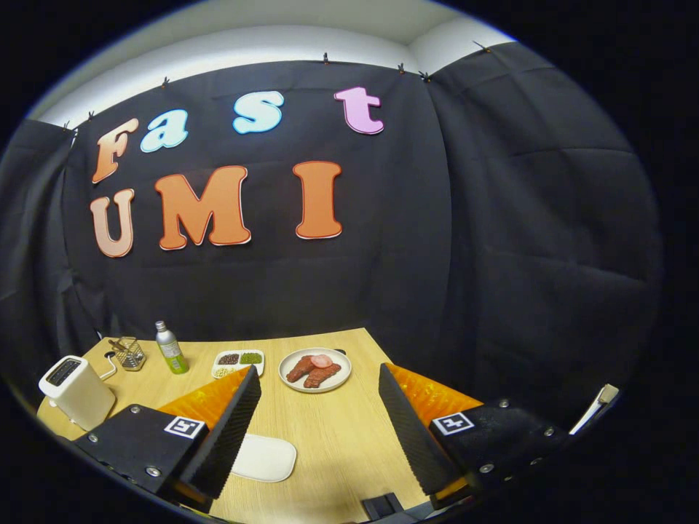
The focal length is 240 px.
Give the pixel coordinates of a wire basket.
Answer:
(129, 354)

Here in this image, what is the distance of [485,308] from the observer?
2.443 feet

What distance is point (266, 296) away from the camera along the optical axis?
80.8 cm

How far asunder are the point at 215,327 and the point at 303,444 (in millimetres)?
649

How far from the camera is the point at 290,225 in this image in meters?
0.777

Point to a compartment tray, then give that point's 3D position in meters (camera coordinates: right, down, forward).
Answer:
(239,361), at (-0.318, 0.338, 0.592)

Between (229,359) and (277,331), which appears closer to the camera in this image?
(229,359)

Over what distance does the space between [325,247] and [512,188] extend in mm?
707

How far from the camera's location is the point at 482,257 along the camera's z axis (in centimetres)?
75.7

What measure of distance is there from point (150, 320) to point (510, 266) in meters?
1.397

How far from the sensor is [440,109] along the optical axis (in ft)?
2.513

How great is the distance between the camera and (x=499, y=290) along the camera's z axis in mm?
696

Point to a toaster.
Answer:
(75, 389)

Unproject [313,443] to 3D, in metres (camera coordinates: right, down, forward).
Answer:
(-0.054, 0.399, 0.325)

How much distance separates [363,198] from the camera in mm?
816

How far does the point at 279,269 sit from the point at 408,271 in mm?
469

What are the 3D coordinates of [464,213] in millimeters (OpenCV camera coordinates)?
(438, -210, 810)

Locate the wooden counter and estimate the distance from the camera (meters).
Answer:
(328, 437), 0.346 meters

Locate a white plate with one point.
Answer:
(263, 458)

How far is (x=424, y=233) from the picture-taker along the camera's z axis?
2.779ft

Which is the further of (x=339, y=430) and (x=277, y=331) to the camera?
(x=277, y=331)
